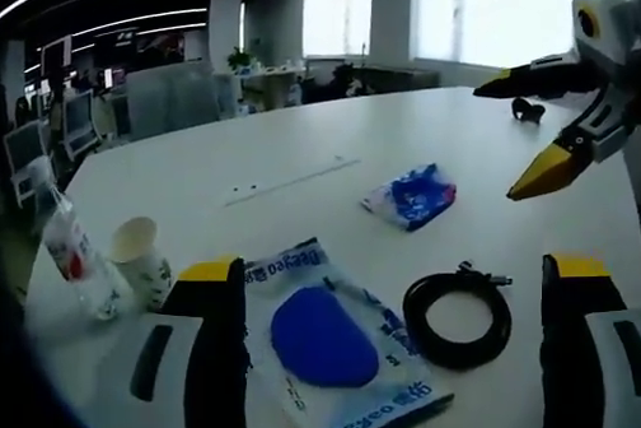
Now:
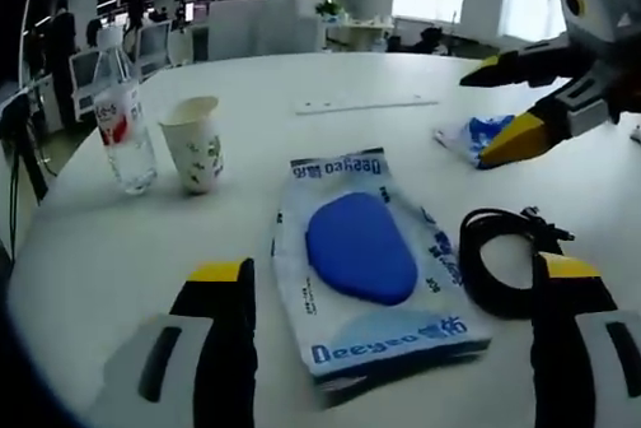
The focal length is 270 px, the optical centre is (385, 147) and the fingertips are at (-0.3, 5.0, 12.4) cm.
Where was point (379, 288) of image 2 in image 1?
[349, 374]
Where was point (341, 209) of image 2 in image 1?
[294, 307]
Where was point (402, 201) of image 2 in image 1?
[346, 288]
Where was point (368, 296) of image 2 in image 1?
[342, 383]
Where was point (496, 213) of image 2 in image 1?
[434, 277]
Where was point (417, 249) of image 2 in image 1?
[370, 329]
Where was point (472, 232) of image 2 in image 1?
[415, 301]
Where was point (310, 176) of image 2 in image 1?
[257, 280]
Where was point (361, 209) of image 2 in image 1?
[312, 303]
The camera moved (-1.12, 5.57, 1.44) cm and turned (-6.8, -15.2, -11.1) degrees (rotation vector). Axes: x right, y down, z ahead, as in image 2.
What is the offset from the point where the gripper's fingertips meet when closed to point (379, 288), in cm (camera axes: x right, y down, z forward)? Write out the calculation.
Match in image 1: (349, 374)
Lens distortion: too large to triangulate
Depth by eye: about 15.6 cm
Right of the camera: about -0.4 cm
Down from the camera: about 9.0 cm
Offset = (right, down, depth) - fingertips = (-0.4, 9.0, 15.6) - (-0.3, 5.0, 12.4) = (-0.1, 4.0, 3.2) cm
Between the fingers? no
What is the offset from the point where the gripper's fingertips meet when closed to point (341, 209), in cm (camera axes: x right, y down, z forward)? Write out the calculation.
Match in image 1: (294, 307)
Lens distortion: too large to triangulate
Depth by eye: about 22.1 cm
Right of the camera: about -3.7 cm
Down from the camera: about 5.2 cm
Offset = (right, down, depth) - fingertips = (-3.7, 5.2, 22.1) - (-0.3, 5.0, 12.4) = (-3.4, 0.2, 9.7) cm
Between the fingers? no
